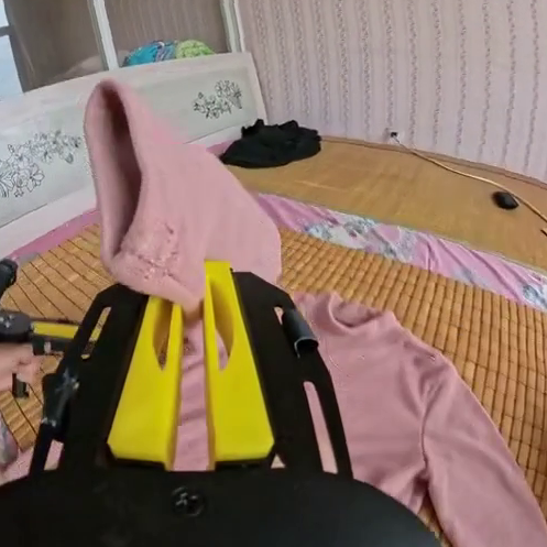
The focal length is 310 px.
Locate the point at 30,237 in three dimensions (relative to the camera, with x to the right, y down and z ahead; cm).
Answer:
(-83.3, -12.4, 83.7)

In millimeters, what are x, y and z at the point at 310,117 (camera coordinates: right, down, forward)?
(242, -857, 1612)

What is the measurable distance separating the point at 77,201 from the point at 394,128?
152.3cm

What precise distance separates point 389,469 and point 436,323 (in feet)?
1.058

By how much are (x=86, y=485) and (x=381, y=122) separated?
1.754 meters

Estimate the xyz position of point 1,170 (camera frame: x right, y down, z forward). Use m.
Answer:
(-0.844, -0.335, 0.684)

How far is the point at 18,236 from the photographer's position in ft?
2.617

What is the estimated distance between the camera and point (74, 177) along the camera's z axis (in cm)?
91.6

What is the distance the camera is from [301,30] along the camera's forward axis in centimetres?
133.1

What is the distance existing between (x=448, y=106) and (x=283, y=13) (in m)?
0.948

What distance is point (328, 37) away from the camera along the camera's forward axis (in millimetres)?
1310

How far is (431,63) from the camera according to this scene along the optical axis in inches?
46.92

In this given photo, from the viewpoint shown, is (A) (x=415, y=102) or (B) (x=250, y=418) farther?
(A) (x=415, y=102)

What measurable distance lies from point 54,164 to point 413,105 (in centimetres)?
161.6

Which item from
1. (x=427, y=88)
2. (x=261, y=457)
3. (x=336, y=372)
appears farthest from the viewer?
(x=427, y=88)

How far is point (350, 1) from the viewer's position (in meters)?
1.150

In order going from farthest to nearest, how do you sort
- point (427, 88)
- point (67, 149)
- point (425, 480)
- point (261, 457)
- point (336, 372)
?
point (427, 88) > point (67, 149) > point (336, 372) > point (425, 480) > point (261, 457)

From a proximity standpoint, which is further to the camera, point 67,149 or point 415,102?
point 415,102

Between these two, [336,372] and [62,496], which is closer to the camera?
[62,496]

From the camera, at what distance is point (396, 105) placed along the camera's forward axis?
138.8 cm

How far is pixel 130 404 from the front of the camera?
63 millimetres

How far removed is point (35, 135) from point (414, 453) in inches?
50.18

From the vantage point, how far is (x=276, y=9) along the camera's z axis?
1295 mm
